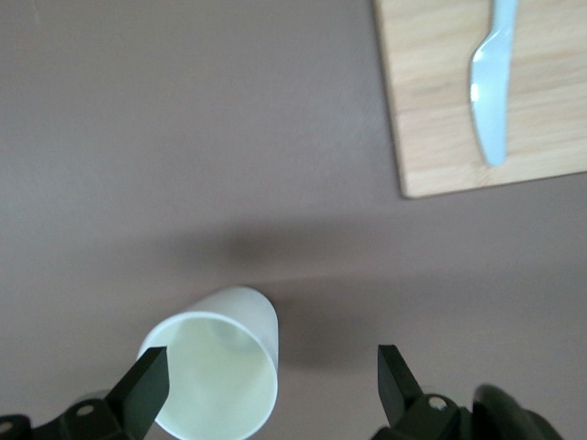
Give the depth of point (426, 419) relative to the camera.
approx. 9.6 cm
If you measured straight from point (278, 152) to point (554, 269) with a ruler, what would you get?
approx. 20.6 cm
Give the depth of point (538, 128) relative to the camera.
approx. 22.4 cm
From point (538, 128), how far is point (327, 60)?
approx. 14.3 cm
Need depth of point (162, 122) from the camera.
approx. 25.0 cm
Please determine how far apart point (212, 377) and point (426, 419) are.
approx. 17.1 cm
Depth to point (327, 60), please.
approx. 23.7 cm
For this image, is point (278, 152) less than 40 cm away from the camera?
yes
